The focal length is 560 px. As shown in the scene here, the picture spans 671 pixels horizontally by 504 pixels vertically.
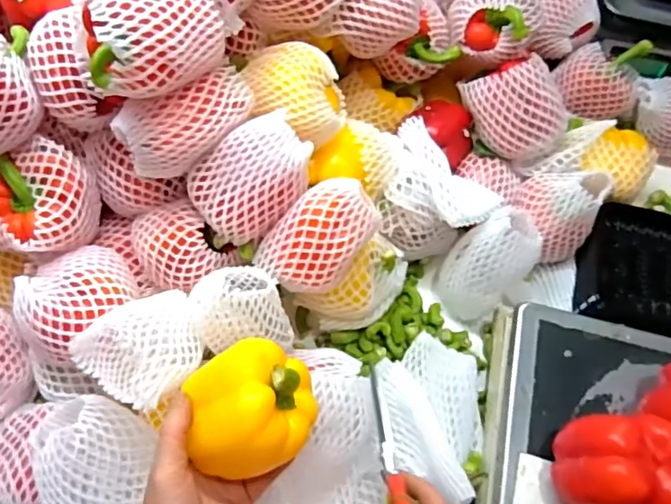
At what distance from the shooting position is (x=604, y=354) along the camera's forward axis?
521 mm

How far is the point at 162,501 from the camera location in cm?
37.1

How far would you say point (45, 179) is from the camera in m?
0.479

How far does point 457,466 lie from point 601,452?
0.123 meters

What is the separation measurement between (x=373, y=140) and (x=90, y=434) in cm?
36.1

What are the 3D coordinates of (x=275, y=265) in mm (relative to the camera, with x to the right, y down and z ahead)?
(-55, 12, 494)

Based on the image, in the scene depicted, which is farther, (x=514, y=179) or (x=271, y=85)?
(x=514, y=179)

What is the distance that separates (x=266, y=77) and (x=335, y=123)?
0.075 m

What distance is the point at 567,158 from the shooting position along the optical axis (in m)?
0.609

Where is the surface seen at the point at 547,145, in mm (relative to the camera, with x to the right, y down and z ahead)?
(226, -116, 619)

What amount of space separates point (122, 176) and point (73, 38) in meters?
0.124

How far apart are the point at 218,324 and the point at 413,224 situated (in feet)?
0.771

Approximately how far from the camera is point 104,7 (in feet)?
1.267

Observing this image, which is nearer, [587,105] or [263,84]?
[263,84]

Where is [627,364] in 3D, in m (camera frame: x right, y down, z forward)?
(0.258, 0.099, 0.518)

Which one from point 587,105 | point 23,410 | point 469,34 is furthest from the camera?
point 587,105

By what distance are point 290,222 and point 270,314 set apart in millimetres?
81

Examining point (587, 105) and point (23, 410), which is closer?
point (23, 410)

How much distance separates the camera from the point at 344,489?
0.513 meters

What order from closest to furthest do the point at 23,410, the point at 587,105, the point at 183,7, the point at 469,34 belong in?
1. the point at 183,7
2. the point at 23,410
3. the point at 469,34
4. the point at 587,105

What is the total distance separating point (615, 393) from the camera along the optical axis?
19.92 inches

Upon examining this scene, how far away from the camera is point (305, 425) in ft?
1.376

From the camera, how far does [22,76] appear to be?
17.90 inches
